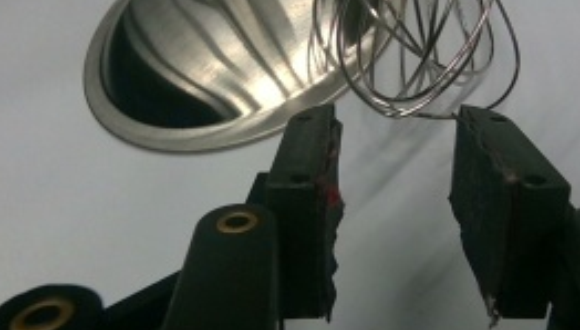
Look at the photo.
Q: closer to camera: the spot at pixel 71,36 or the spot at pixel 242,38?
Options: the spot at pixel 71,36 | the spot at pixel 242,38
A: the spot at pixel 242,38
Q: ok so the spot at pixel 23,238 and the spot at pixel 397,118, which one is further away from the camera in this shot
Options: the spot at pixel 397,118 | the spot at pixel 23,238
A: the spot at pixel 23,238
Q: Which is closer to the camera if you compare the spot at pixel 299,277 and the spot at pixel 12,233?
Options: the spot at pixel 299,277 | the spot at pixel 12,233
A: the spot at pixel 299,277
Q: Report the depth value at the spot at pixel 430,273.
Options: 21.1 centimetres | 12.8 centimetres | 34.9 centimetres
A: 12.8 centimetres
